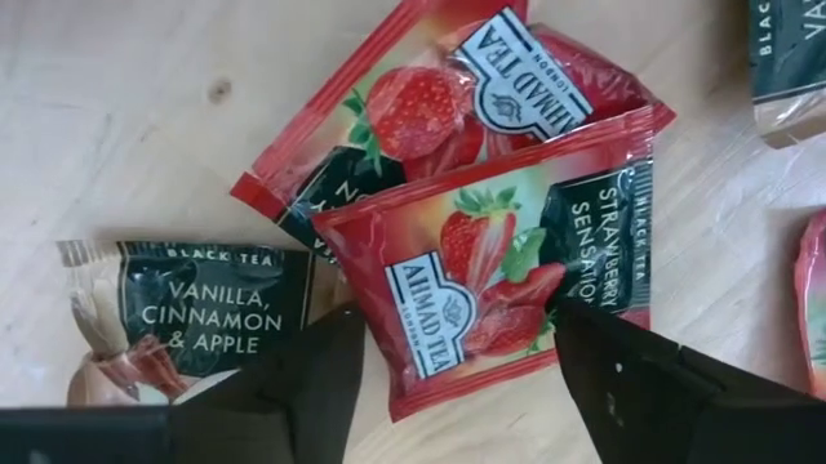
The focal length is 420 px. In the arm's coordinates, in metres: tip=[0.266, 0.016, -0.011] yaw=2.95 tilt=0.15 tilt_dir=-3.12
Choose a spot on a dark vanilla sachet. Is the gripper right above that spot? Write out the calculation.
Dark vanilla sachet: pixel (194, 316)
Going straight down, the gripper lands at: (455, 308)
Error right in the picture ≈ -0.060 m
Error up in the picture ≈ 0.008 m
Picture right, in the arm's axes = (cos(yaw), sin(yaw)) = (cos(2.95), sin(2.95)) = (-0.982, 0.190)
Picture up, in the arm's axes = (-sin(yaw), cos(yaw)) = (-0.190, -0.982)
Move = error right × picture right + error up × picture up = -0.060 × (-0.982, 0.190) + 0.008 × (-0.190, -0.982) = (0.057, -0.019) m
Target = tip + move = (0.266, 0.016) + (0.057, -0.019) = (0.323, -0.003) m
Distance to move = √(0.057² + (-0.019)²) = 0.060 m
Lined up (within 0.02 m)? 0.060 ≥ 0.02, so no
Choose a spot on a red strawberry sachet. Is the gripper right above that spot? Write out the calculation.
Red strawberry sachet: pixel (497, 279)
Going straight down, the gripper lands at: (455, 308)
Error right in the picture ≈ 0.007 m
Error up in the picture ≈ 0.013 m
Picture right, in the arm's axes = (cos(yaw), sin(yaw)) = (cos(2.95), sin(2.95)) = (-0.982, 0.190)
Picture up, in the arm's axes = (-sin(yaw), cos(yaw)) = (-0.190, -0.982)
Move = error right × picture right + error up × picture up = 0.007 × (-0.982, 0.190) + 0.013 × (-0.190, -0.982) = (-0.009, -0.011) m
Target = tip + move = (0.266, 0.016) + (-0.009, -0.011) = (0.257, 0.005) m
Distance to move = √((-0.009)² + (-0.011)²) = 0.014 m
Lined up (within 0.02 m)? 0.014 < 0.02, so yes
